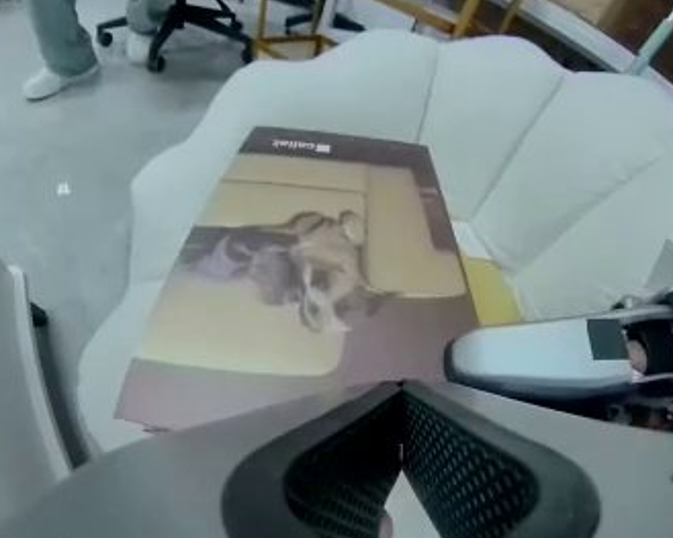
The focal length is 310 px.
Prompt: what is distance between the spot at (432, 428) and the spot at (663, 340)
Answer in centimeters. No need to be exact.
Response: Around 13 cm.

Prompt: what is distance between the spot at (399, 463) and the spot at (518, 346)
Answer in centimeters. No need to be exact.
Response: Around 7 cm.

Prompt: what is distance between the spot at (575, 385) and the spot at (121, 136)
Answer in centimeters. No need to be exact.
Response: Around 157 cm.

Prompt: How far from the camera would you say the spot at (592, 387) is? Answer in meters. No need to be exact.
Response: 0.10 m or so.

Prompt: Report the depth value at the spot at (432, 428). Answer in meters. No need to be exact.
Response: I'd estimate 0.08 m.

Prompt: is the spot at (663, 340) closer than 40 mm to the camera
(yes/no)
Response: no

